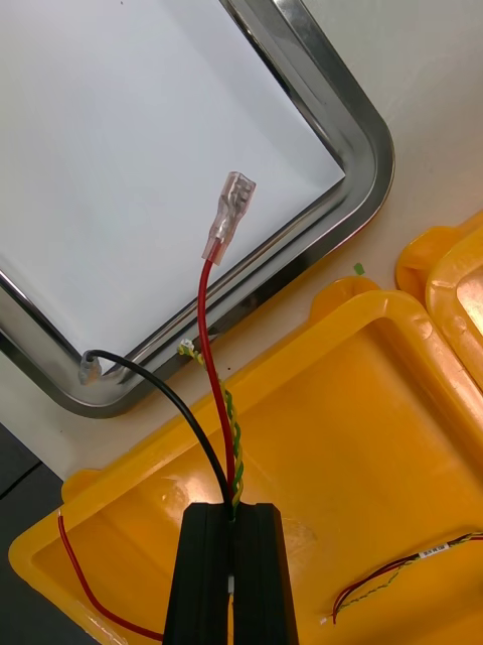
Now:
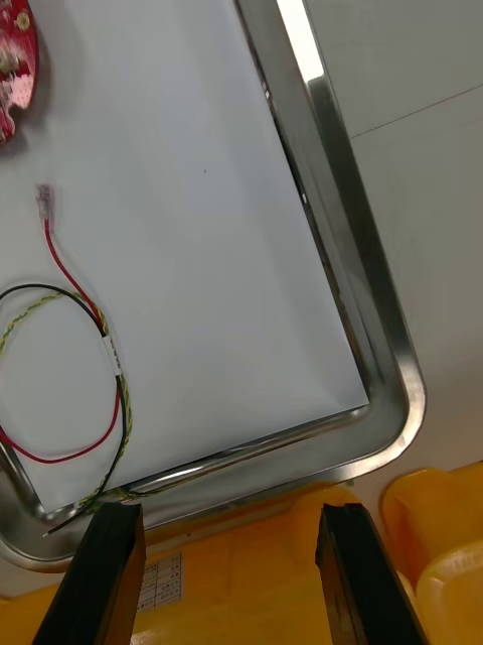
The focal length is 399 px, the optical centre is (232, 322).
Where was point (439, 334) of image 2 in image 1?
[394, 84]
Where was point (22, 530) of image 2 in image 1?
[82, 390]
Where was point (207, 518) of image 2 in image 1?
[228, 324]
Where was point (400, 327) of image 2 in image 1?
[335, 63]
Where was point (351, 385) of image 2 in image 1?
[324, 165]
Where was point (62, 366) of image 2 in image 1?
[68, 237]
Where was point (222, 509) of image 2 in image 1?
[238, 311]
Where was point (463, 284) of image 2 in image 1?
[402, 20]
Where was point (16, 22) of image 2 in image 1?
out of view
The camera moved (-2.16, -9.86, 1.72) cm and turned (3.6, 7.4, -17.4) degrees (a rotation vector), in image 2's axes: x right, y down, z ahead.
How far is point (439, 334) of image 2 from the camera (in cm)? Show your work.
Match in image 1: (394, 84)
Lens distortion: small
Corrected for the turn = (394, 84) rotated by (-3.6, -7.4, 17.4) degrees = (388, 174)
Disparity in y = 174 - 334 = -160 px
Pixels from centre = 174 - 322 = -148 px
Depth = (focal length * move down - pixels from centre * move ahead) / disparity = (399 * (-9.86) - (-148) * 1.72) / (-160) = (-3934.14 - (-254.56)) / (-160) = -3679.58 / (-160) = 23.0 cm
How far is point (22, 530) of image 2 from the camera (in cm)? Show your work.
Match in image 1: (82, 390)
Lens distortion: small
Corrected for the turn = (82, 390) rotated by (-3.6, -7.4, 17.4) degrees = (0, 361)
Disparity in y = 361 - 530 = -169 px
Pixels from centre = 361 - 322 = 39 px
Depth = (focal length * move down - pixels from centre * move ahead) / disparity = (399 * (-9.86) - 39 * 1.72) / (-169) = (-3934.14 - 67.08) / (-169) = -4001.22 / (-169) = 23.7 cm
